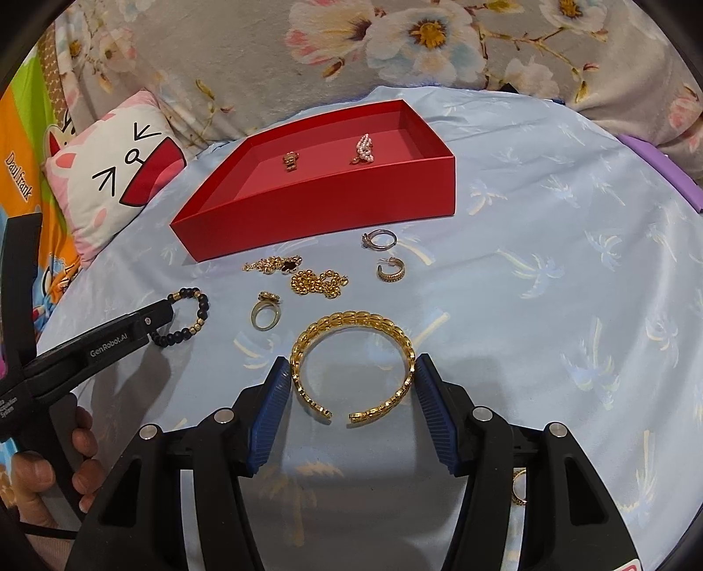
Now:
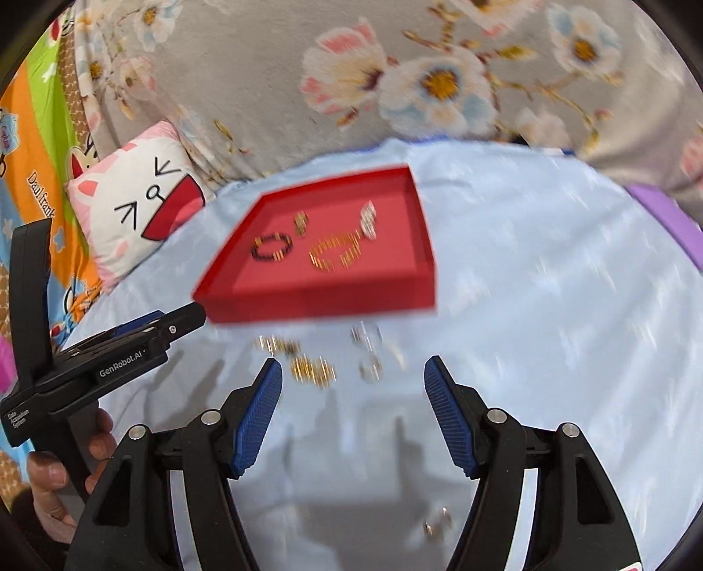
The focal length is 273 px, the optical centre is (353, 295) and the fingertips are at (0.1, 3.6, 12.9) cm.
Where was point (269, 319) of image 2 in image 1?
[261, 241]
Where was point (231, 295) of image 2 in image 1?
[217, 210]
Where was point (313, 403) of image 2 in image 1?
[320, 315]
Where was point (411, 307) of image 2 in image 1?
[425, 214]
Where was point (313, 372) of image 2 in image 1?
[319, 282]
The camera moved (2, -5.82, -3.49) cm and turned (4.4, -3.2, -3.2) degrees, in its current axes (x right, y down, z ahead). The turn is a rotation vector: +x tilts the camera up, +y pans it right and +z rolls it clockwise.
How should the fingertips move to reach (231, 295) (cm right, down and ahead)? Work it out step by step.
In image 1: (217, 210)
Lens distortion: too large to triangulate
Depth by eye ≈ 23.5 cm
Right of the camera ≈ -11.3 cm
Down from the camera ≈ 0.0 cm
From the fingertips = (right, down, depth) − fingertips = (-11.3, 0.0, 23.5) − (0.1, 3.6, 12.9) = (-11.4, -3.6, 10.6) cm
Between the fingers? no
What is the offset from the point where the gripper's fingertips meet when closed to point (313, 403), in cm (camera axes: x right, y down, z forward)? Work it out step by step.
In image 1: (320, 315)
Lens distortion: too large to triangulate
Depth by eye ≈ 19.4 cm
Right of the camera ≈ -3.1 cm
Down from the camera ≈ 8.2 cm
From the fingertips = (right, down, depth) − fingertips = (-3.1, 8.2, 19.4) − (0.1, 3.6, 12.9) = (-3.2, 4.6, 6.5) cm
Between the fingers? no
